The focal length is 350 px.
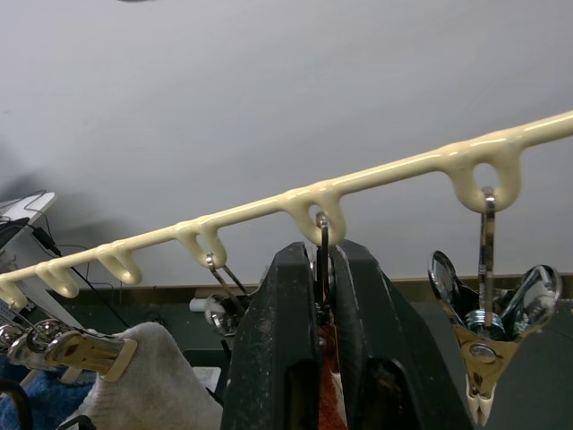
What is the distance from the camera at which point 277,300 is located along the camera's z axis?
0.070m

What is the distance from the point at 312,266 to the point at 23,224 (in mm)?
1061

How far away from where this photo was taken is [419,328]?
66 millimetres

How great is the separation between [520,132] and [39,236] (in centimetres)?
107.4

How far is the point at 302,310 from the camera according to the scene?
0.223 ft

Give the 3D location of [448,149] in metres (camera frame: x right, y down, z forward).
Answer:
(0.040, -0.016, 0.086)

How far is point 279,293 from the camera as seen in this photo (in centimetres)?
7.2

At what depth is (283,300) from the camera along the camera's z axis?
70 mm

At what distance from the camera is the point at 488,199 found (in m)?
0.094

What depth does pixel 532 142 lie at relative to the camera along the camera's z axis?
0.084 meters

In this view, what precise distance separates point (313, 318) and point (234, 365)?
0.055ft

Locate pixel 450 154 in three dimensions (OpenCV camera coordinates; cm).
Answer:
(4.0, -1.4, 8.5)

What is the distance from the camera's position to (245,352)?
64 millimetres

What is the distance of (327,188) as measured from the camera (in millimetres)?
95

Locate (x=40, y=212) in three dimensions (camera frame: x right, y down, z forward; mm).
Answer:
(-656, -2, 922)
